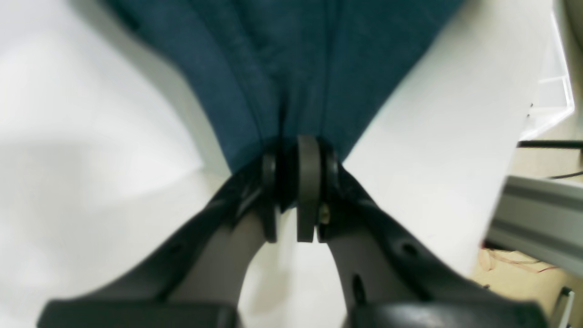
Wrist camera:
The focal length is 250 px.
20cm: is the point at 183,187 farther than that from the camera?
A: No B: Yes
A
6.5cm: is the point at 513,79 farther than that from the camera?
A: Yes B: No
A
14cm: is the point at 393,240 farther than that from the camera?
A: Yes B: No
B
20cm: is the point at 285,101 farther than that from the camera?
A: Yes B: No
B
4cm: is the point at 132,48 farther than that from the camera?
A: No B: Yes
B
29cm: is the point at 546,15 farther than that from the camera?
A: No B: Yes
A
How far is the point at 393,240 located from the point at 132,48?
A: 21cm B: 12cm C: 4cm D: 7cm
B
